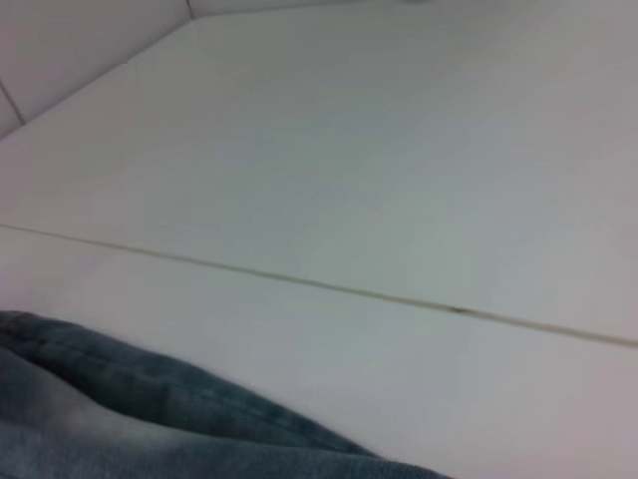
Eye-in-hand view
The offset in depth of the point at [190, 97] relative to the point at [215, 228] is 279 mm.
The camera sees the point at [477, 348] at a depth of 349 mm.
The point at [51, 179] lies at roughly 702 mm from the camera.
